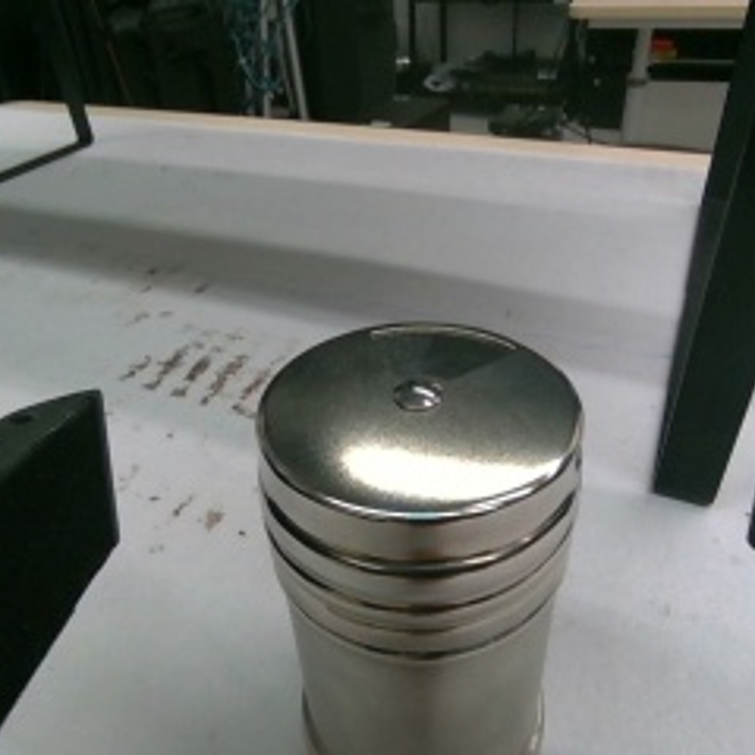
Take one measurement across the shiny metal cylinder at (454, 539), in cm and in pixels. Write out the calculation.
Physical size ~ 3.7 cm
Edges: (268, 539), (570, 539)
Apparent size = 570 - 268 = 302 px
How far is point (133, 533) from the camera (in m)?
0.176
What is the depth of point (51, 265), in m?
0.311
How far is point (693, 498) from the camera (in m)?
0.172
